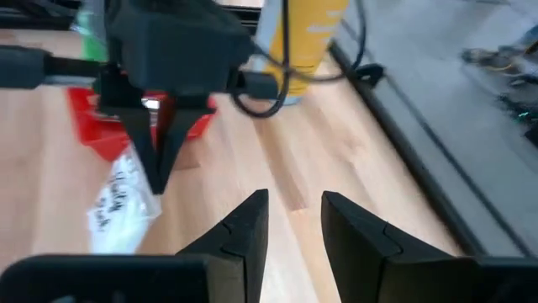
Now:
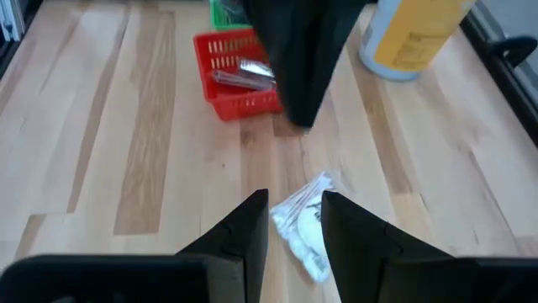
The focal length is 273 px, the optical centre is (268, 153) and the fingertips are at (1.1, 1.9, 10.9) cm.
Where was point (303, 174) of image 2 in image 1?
[202, 204]
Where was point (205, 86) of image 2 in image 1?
[79, 127]
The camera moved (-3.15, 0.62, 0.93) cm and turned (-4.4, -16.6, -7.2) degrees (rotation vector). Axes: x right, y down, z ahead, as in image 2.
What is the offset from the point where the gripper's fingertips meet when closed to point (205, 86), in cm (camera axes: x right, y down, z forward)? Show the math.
Match in image 1: (79, 127)
Lens distortion: small, but the point shifts too little to triangulate reliably
Depth: about 31.2 cm
Right of the camera = (x - centre x) * depth / focal length = (205 - 268) * 31.2 / 273 = -7.2 cm
Down from the camera = (y - centre y) * depth / focal length = (86 - 153) * 31.2 / 273 = -7.7 cm
Offset = (right, down, depth) - fingertips = (-7.2, -7.7, 31.2) - (1.1, 1.9, 10.9) = (-8.3, -9.6, 20.3) cm
Between the fingers? no
